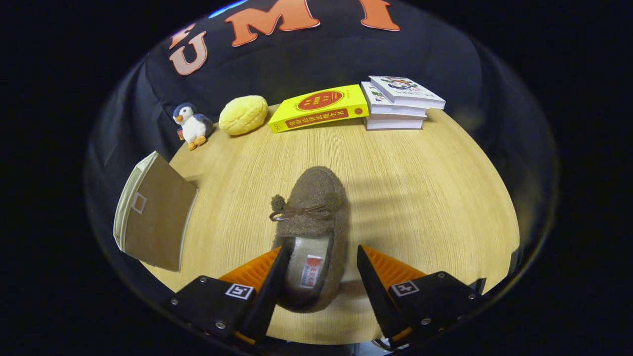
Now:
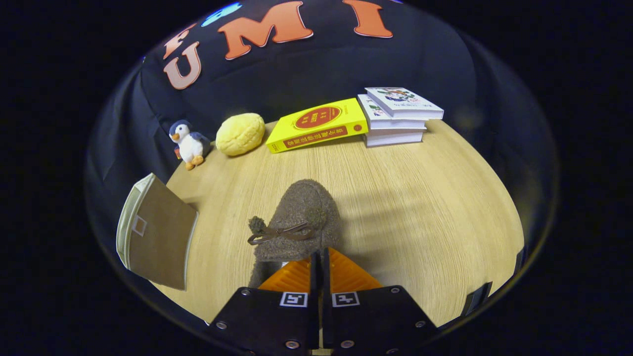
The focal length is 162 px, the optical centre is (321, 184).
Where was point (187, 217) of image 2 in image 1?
[187, 195]
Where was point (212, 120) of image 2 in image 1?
[215, 103]
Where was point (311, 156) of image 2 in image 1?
[312, 136]
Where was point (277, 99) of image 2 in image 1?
[281, 83]
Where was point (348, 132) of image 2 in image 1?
[349, 115]
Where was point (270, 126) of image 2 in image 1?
[273, 108]
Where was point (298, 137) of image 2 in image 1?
[300, 117]
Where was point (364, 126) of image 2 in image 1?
[365, 109]
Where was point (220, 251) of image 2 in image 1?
[217, 227]
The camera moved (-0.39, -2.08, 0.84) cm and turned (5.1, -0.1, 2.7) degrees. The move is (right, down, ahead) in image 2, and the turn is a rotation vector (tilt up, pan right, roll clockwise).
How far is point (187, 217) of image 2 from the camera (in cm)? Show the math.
In image 1: (187, 195)
Lens distortion: too large to triangulate
Depth by eye ~ 27.7 cm
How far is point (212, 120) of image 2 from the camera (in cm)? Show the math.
In image 1: (215, 103)
Lens distortion: too large to triangulate
Depth by eye ~ 65.1 cm
